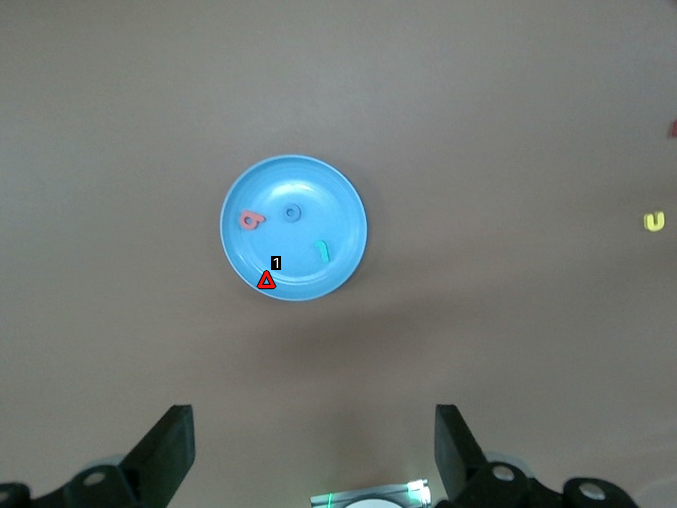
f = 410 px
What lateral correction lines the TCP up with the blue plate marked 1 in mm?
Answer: left: 97 mm
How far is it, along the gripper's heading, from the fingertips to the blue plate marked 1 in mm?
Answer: 414 mm
